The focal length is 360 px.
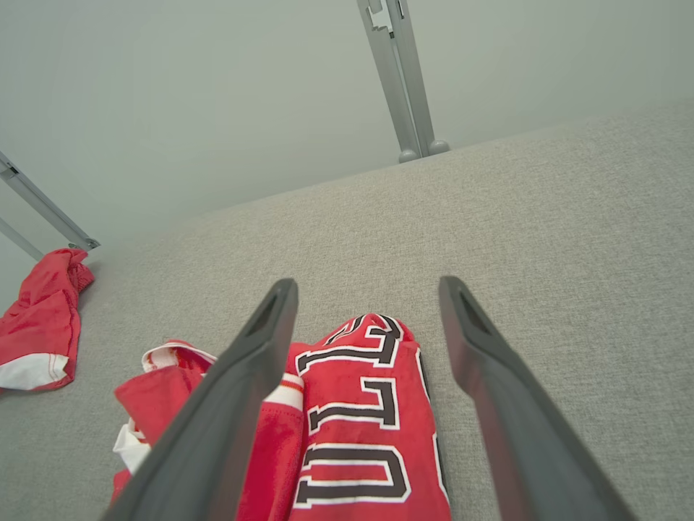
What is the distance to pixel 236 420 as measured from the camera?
2.67 inches

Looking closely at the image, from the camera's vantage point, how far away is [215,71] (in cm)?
69.4

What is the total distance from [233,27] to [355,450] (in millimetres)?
721

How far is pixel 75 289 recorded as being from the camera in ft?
1.54

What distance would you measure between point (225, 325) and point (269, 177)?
566 millimetres

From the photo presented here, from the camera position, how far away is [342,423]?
0.18m

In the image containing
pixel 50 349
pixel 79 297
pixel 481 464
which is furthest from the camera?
pixel 79 297

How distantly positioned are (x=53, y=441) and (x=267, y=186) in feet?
2.10

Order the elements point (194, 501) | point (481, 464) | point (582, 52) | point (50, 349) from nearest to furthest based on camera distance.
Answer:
point (194, 501)
point (481, 464)
point (50, 349)
point (582, 52)

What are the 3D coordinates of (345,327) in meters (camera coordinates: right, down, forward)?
(0.000, 0.045, 0.241)

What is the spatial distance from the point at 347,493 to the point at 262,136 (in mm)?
737

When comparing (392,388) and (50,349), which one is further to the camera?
(50,349)

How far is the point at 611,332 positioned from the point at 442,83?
57.9cm

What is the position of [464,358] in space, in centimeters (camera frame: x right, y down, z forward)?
(2.8, 2.3, 8.3)

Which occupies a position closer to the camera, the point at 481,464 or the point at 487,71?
the point at 481,464

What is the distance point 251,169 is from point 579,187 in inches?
27.12

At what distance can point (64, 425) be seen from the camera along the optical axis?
33.2 cm

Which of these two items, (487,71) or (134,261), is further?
(487,71)

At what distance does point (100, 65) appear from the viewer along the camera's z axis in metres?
0.71

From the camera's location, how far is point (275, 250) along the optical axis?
397mm

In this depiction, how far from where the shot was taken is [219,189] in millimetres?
881

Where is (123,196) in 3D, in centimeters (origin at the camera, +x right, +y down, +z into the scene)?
(-58.9, -16.9, 94.7)

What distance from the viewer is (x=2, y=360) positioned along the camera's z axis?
0.37m
